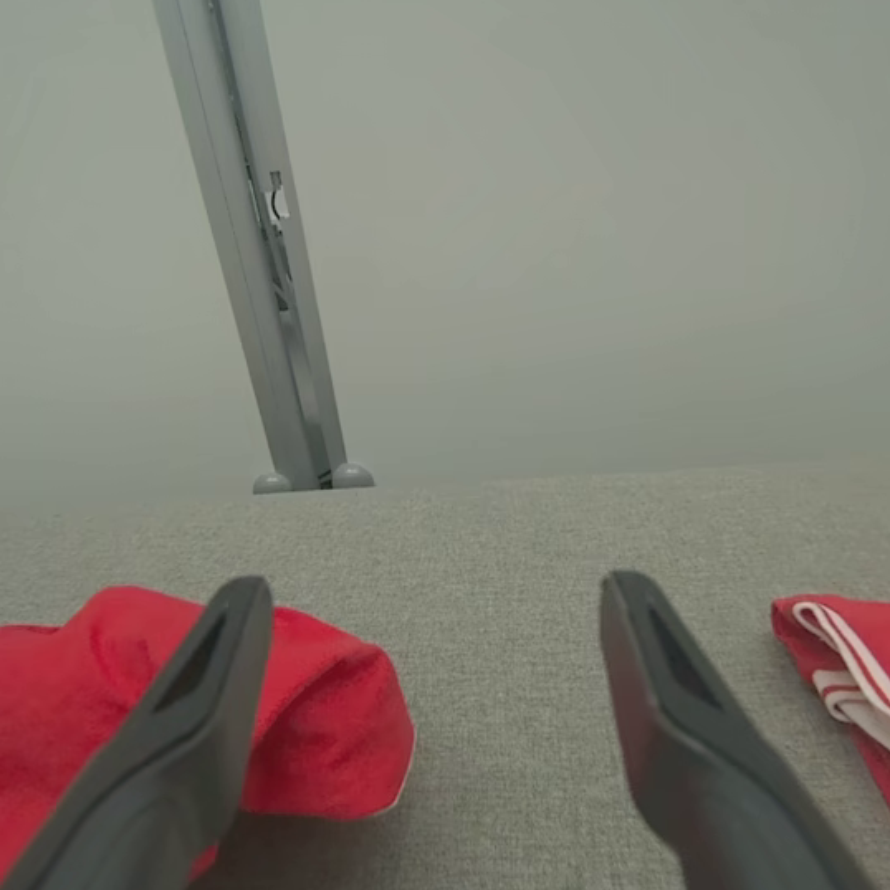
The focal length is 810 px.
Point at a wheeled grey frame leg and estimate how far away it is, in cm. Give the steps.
Pixel: (209, 70)
Endpoints: (201, 185), (291, 166)
Size in pixels = √((291 − 201)² + (185 − 166)²) = 92 px
Real size ≈ 7.4 cm
Depth = focal length × real size ÷ size in pixels = 810 × 7.4 ÷ 92 = 65.2 cm
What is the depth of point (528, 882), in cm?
22.7
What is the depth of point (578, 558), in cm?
36.7
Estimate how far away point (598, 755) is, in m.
0.26
